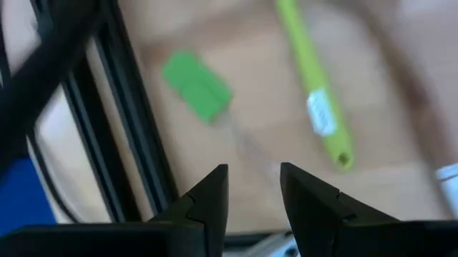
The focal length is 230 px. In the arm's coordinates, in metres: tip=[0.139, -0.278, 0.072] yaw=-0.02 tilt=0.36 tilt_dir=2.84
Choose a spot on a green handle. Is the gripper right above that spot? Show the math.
Green handle: at (314, 86)
Where the gripper would land: (281, 128)
Gap right in the picture ≈ 0.023 m
Gap up in the picture ≈ 0.035 m
Picture right, in the arm's axes = (cos(yaw), sin(yaw)) = (cos(-0.02), sin(-0.02)) = (1.000, -0.020)
Picture up, in the arm's axes = (-sin(yaw), cos(yaw)) = (0.020, 1.000)
Move = gap right × picture right + gap up × picture up = 0.023 × (1.000, -0.020) + 0.035 × (0.020, 1.000) = (0.024, 0.035) m
Goal = tip + move = (0.139, -0.278) + (0.024, 0.035) = (0.163, -0.243) m
Distance to move = √(0.024² + 0.035²) = 0.042 m
Lined up (within 0.02 m)? 0.042 ≥ 0.02, so no
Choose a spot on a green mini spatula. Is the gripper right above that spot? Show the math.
Green mini spatula: at (197, 88)
Where the gripper would land: (281, 128)
Gap right in the picture ≈ -0.076 m
Gap up in the picture ≈ 0.032 m
Picture right, in the arm's axes = (cos(yaw), sin(yaw)) = (cos(-0.02), sin(-0.02)) = (1.000, -0.020)
Picture up, in the arm's axes = (-sin(yaw), cos(yaw)) = (0.020, 1.000)
Move = gap right × picture right + gap up × picture up = -0.076 × (1.000, -0.020) + 0.032 × (0.020, 1.000) = (-0.075, 0.034) m
Goal = tip + move = (0.139, -0.278) + (-0.075, 0.034) = (0.064, -0.244) m
Distance to move = √((-0.075)² + 0.034²) = 0.082 m
Lined up (within 0.02 m)? 0.082 ≥ 0.02, so no
